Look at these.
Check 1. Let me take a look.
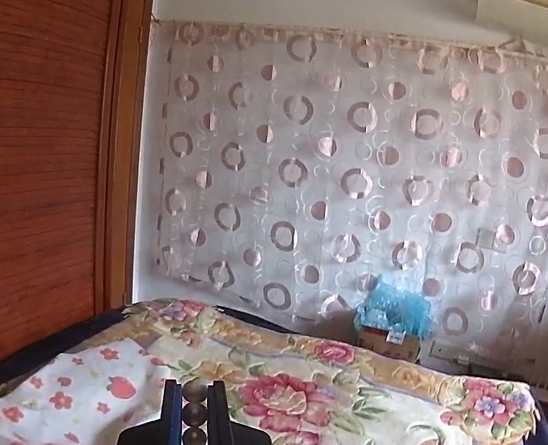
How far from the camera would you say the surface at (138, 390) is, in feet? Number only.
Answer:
3.1
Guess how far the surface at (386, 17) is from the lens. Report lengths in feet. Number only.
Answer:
6.1
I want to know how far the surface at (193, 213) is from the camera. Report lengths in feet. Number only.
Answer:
7.4
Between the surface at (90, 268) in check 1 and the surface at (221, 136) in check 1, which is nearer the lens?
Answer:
surface at (90, 268) in check 1
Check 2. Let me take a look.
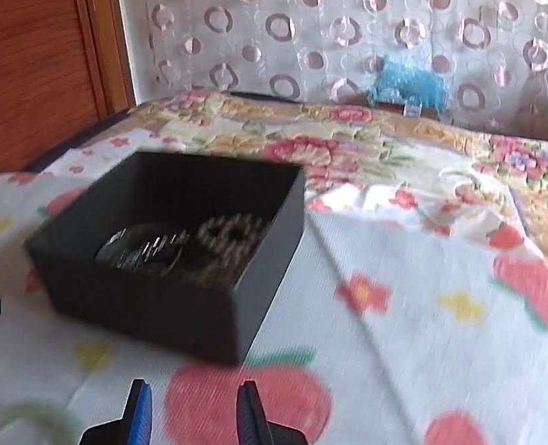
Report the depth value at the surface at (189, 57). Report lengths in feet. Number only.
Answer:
6.9
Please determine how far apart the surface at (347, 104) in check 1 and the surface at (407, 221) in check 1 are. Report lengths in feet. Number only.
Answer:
2.0
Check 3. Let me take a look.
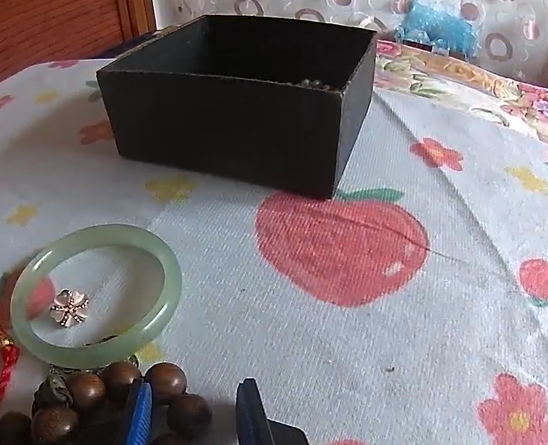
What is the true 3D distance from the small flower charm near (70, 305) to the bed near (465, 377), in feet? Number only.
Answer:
0.5
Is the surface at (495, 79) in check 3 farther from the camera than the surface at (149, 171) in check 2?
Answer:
Yes.
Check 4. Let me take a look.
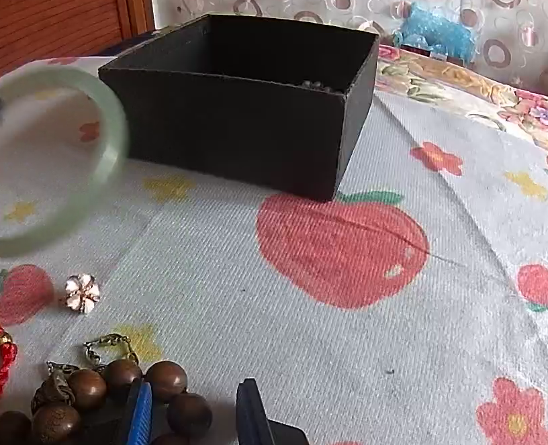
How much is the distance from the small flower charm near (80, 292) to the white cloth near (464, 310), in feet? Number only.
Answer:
0.5
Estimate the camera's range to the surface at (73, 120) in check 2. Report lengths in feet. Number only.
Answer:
3.9
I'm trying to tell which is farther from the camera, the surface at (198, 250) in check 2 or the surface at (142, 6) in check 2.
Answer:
surface at (142, 6) in check 2
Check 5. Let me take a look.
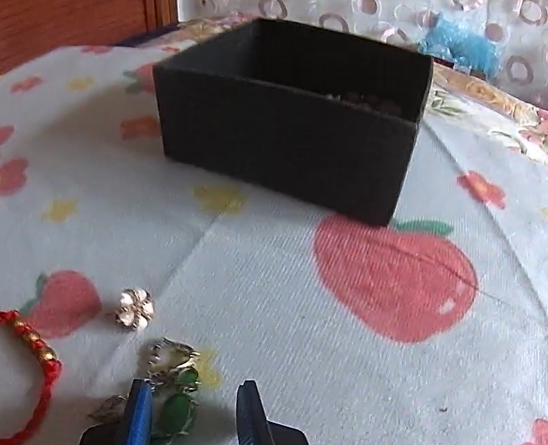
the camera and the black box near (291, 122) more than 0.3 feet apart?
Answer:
Yes.
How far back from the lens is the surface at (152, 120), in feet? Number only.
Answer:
0.9
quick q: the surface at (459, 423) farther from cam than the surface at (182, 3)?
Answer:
No.
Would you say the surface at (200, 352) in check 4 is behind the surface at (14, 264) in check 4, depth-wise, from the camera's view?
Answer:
No.
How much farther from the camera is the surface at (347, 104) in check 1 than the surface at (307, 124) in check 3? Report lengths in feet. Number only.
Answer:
5.8
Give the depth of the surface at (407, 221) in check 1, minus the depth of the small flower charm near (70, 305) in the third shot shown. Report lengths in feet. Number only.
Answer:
5.9
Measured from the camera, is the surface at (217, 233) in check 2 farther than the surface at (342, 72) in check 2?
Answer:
No.
